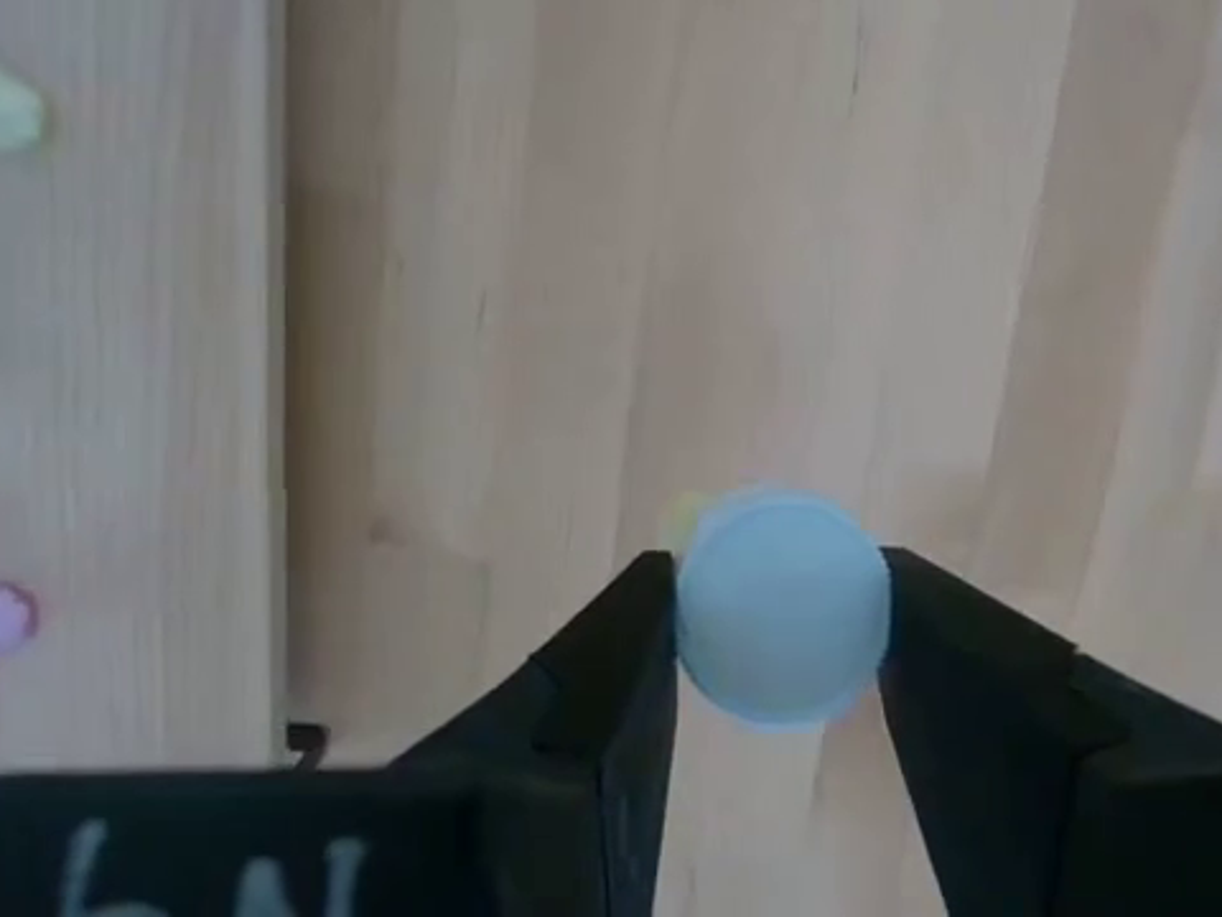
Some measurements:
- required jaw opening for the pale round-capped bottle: 0.9 inches
